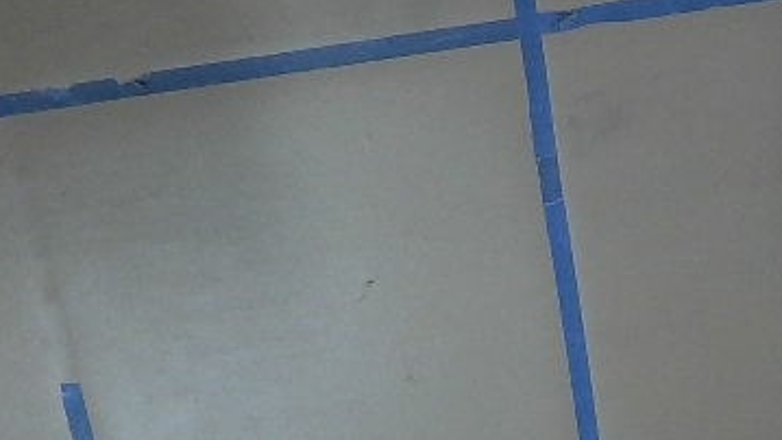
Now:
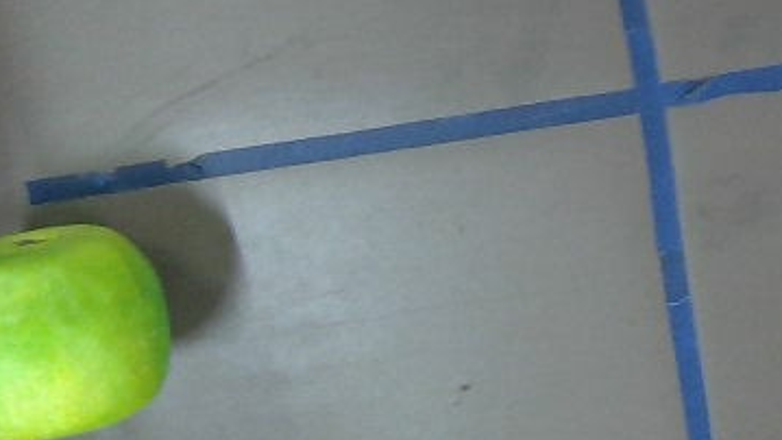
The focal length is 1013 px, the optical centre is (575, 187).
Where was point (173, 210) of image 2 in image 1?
[120, 122]
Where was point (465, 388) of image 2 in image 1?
[371, 282]
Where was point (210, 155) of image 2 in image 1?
[154, 73]
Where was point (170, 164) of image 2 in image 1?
[120, 81]
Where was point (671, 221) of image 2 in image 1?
[547, 131]
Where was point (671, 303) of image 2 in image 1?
[548, 204]
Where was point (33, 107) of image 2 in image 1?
[0, 29]
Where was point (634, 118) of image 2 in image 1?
[516, 43]
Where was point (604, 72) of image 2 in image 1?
[491, 4]
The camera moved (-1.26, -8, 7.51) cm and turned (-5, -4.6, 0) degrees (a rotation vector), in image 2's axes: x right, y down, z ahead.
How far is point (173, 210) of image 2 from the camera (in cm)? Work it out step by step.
Match in image 1: (120, 122)
Lens distortion: small
With the camera's turn undone = (120, 122) rotated by (5, 4.6, 0) degrees = (211, 36)
Shift in y = 36 - 210 = -174 px
Pixels from centre = 36 - 187 = -151 px
Depth = (focal length · move down - pixels from centre · move ahead) / shift = (1013 · (-8) - (-151) · 7.51) / (-174) = (-8104 - (-1134.01)) / (-174) = -6969.99 / (-174) = 40.1 cm
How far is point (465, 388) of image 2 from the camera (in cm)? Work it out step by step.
Match in image 1: (371, 282)
Lens distortion: small
With the camera's turn undone = (371, 282) rotated by (5, 4.6, 0) degrees = (455, 193)
Shift in y = 193 - 388 = -195 px
Pixels from centre = 193 - 187 = 6 px
Depth = (focal length · move down - pixels from centre · move ahead) / shift = (1013 · (-8) - 6 · 7.51) / (-195) = (-8104 - 45.06) / (-195) = -8149.06 / (-195) = 41.8 cm
